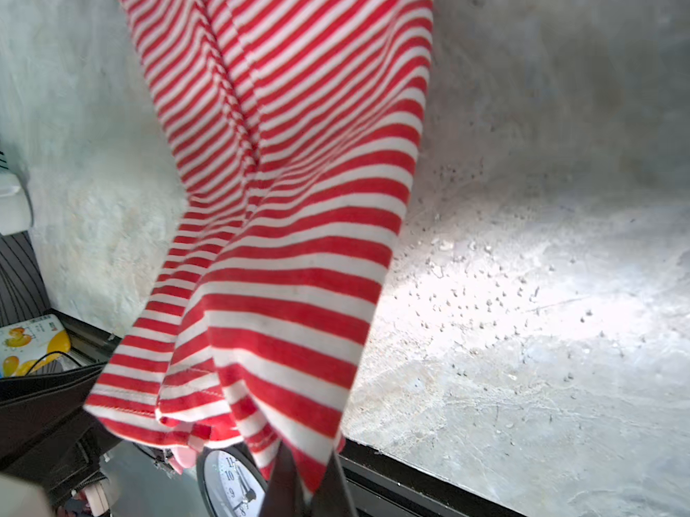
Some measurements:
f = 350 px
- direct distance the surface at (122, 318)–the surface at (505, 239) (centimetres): 40.9
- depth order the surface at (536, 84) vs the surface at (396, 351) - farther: surface at (396, 351)
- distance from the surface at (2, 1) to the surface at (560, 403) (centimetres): 58.9
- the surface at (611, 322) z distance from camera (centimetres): 14.9
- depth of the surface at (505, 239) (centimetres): 15.9
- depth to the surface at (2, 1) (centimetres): 33.2
